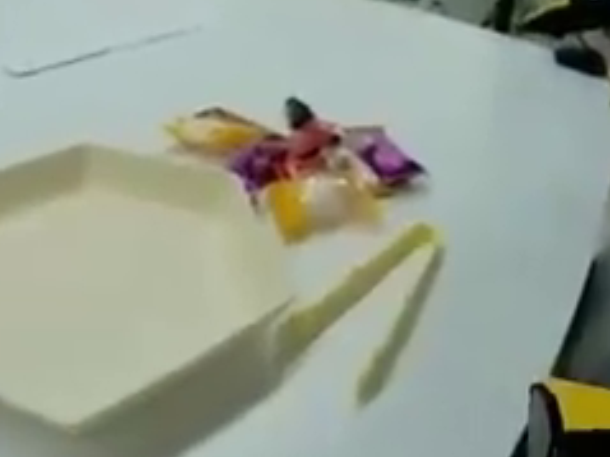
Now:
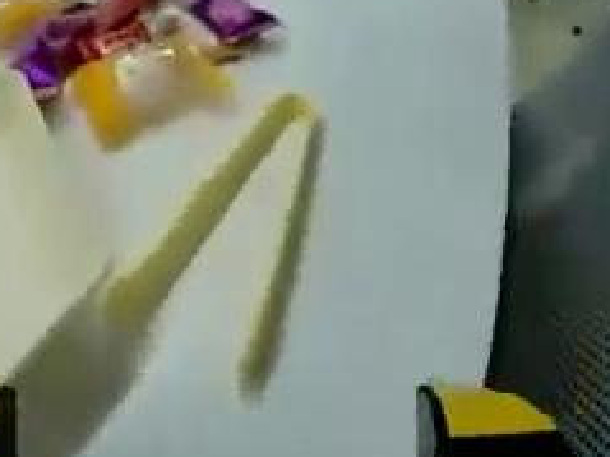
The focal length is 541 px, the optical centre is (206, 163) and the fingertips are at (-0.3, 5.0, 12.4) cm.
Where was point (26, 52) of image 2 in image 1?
[237, 163]
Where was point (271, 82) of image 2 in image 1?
[411, 215]
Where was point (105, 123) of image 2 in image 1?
[289, 224]
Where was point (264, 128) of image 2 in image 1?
[400, 245]
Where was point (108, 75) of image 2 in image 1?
[294, 191]
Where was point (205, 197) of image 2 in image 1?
[354, 280]
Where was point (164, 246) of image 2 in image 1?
[323, 303]
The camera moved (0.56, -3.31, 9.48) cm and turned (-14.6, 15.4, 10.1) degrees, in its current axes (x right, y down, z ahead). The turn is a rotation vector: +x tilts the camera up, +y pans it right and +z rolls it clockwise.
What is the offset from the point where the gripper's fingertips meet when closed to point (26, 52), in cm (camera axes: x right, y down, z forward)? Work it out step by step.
In image 1: (237, 163)
Lens distortion: too large to triangulate
Depth: about 26.3 cm
Right of the camera: about -9.2 cm
Down from the camera: about -5.7 cm
From the fingertips = (right, down, depth) - fingertips = (-9.2, -5.7, 26.3) - (-0.3, 5.0, 12.4) = (-8.9, -10.7, 13.9) cm
Would the fingertips close on that exact spot? no
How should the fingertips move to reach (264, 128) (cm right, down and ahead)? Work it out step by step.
In image 1: (400, 245)
Lens distortion: too large to triangulate
Depth: about 24.6 cm
Right of the camera = (x - centre x) * depth / focal length = (264 - 206) * 24.6 / 541 = 2.6 cm
Down from the camera = (y - centre y) * depth / focal length = (128 - 163) * 24.6 / 541 = -1.6 cm
From the fingertips = (right, down, depth) - fingertips = (2.6, -1.6, 24.6) - (-0.3, 5.0, 12.4) = (2.9, -6.6, 12.2) cm
Would the fingertips close on that exact spot? no
